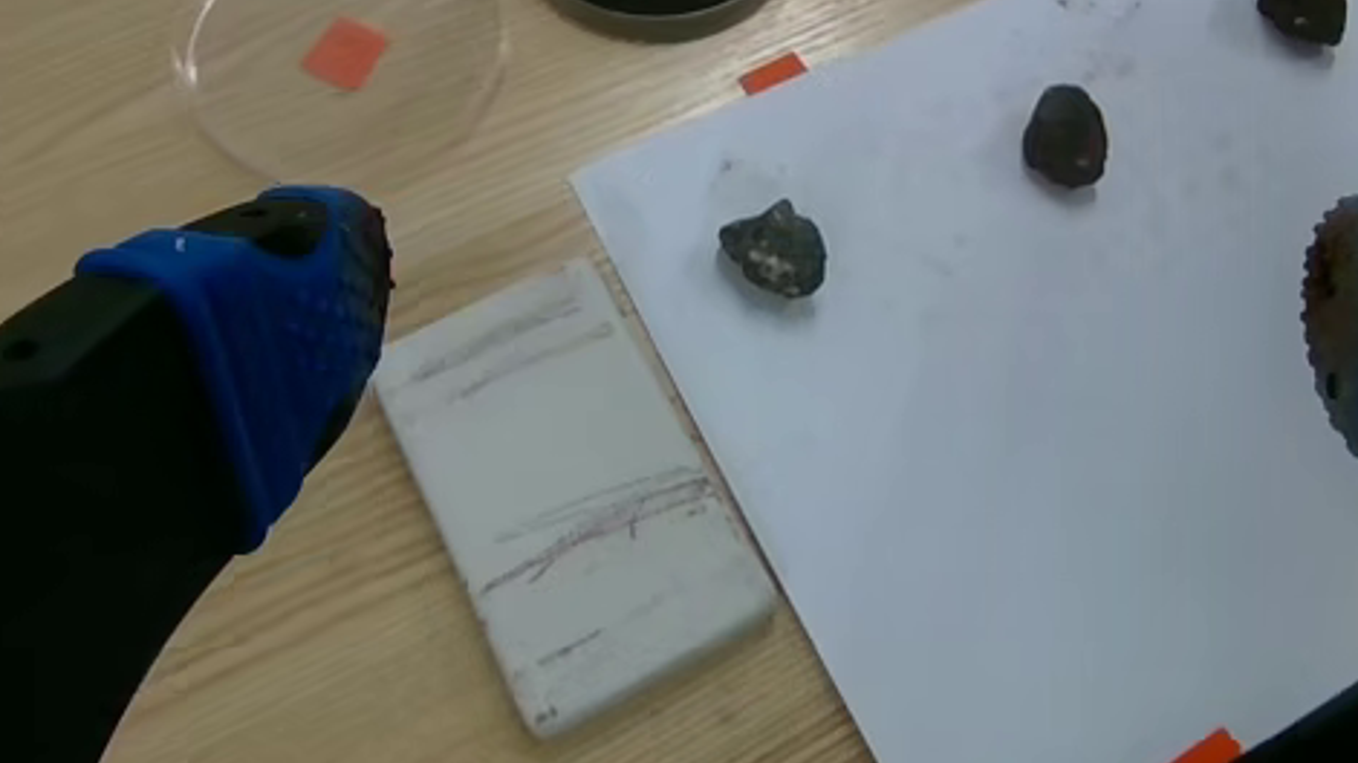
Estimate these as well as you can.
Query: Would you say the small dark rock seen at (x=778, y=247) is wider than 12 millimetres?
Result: Yes
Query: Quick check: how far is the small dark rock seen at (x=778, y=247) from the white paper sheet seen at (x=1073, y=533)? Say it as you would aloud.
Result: One hundred three millimetres
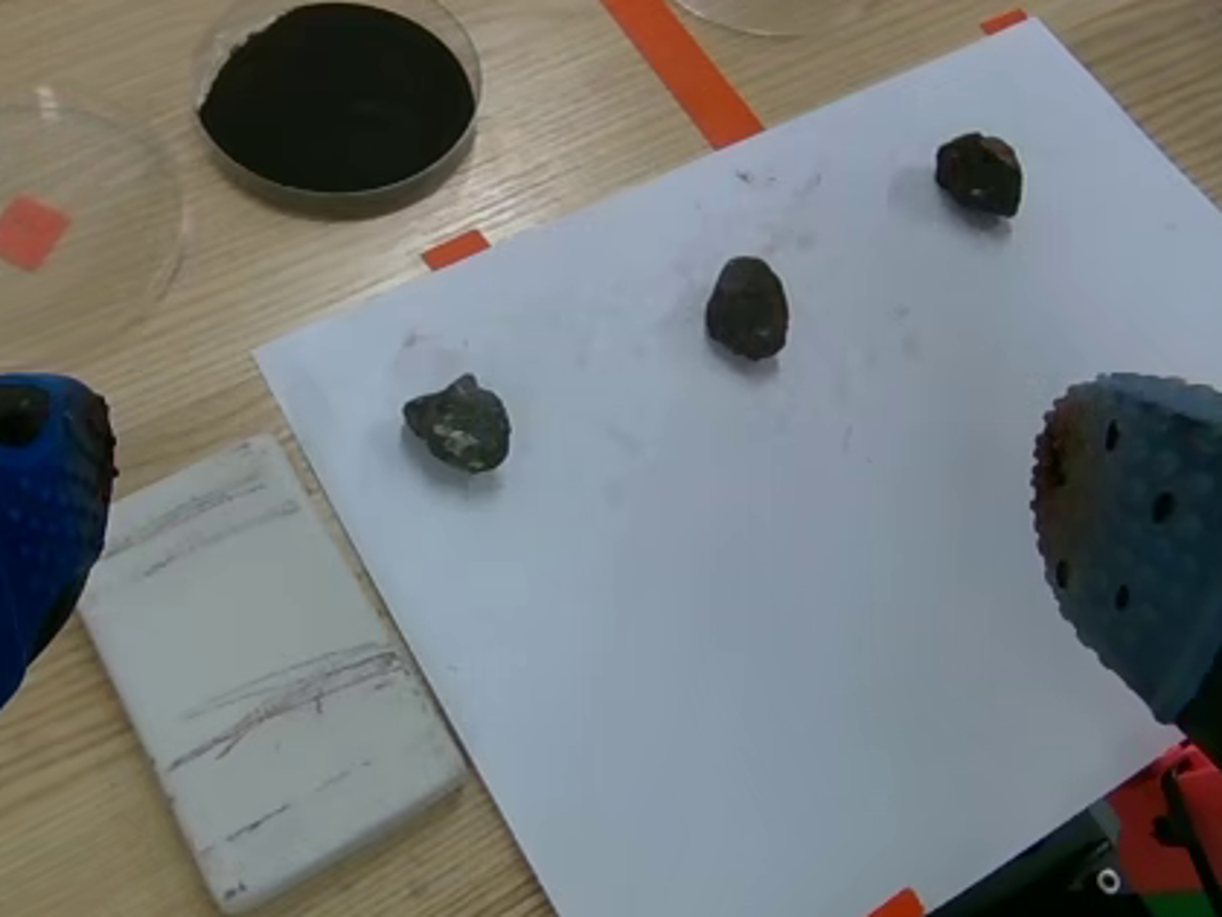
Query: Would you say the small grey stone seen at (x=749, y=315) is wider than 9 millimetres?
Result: Yes
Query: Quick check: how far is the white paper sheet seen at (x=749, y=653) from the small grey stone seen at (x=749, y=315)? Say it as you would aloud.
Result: Ninety-four millimetres
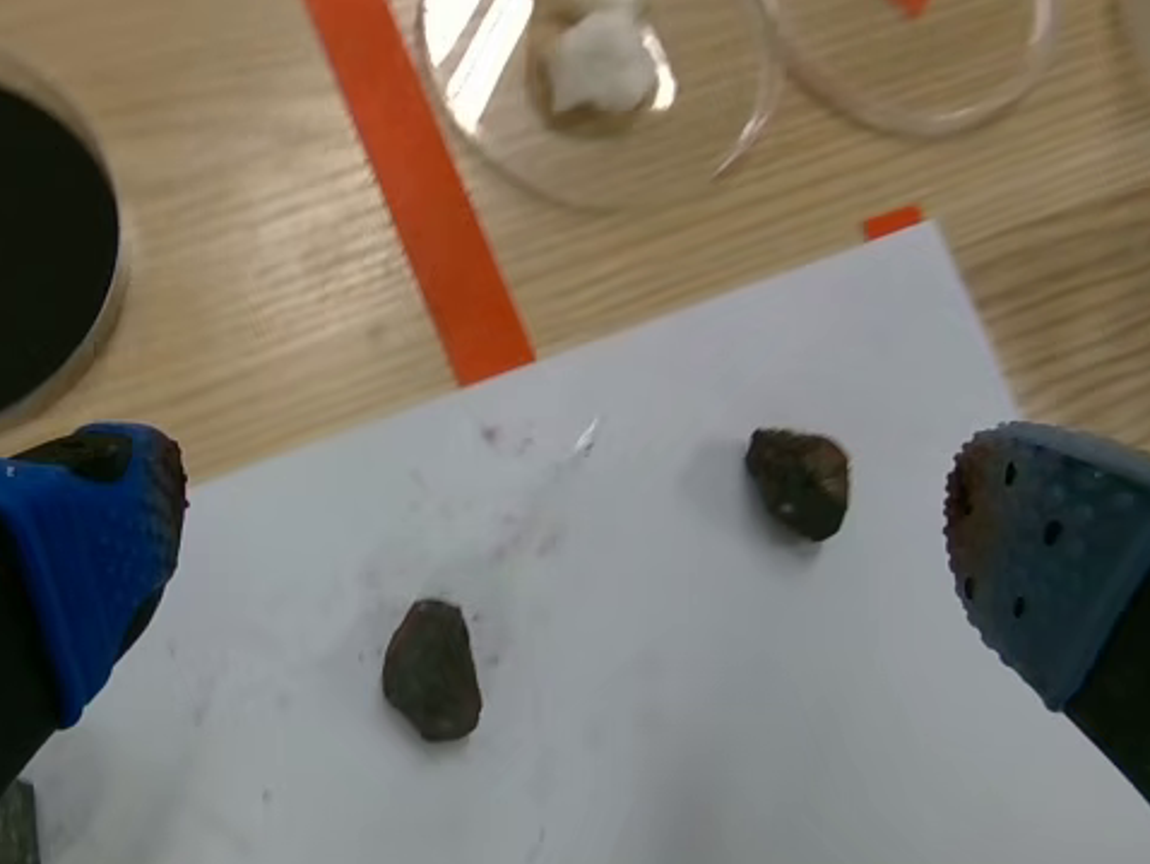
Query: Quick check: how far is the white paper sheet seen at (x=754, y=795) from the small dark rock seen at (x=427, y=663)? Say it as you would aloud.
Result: Eighty-five millimetres
